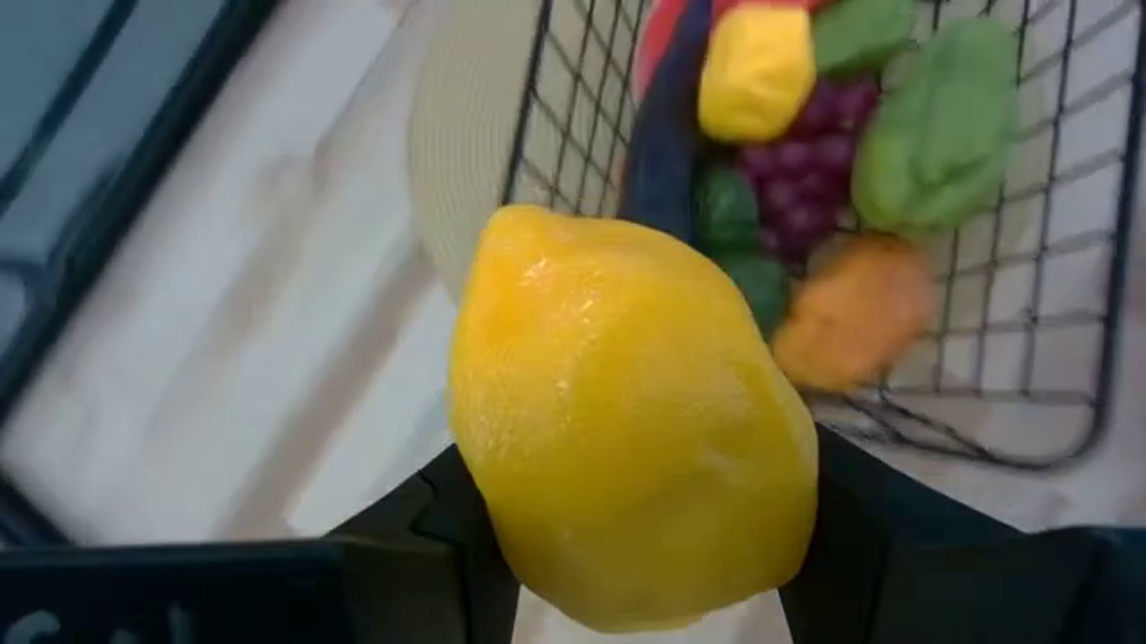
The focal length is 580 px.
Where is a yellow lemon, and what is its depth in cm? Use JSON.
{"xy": [625, 421], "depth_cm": 7.3}
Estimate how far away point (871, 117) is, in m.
0.28
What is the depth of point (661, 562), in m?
0.08
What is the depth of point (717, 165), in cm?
29.9
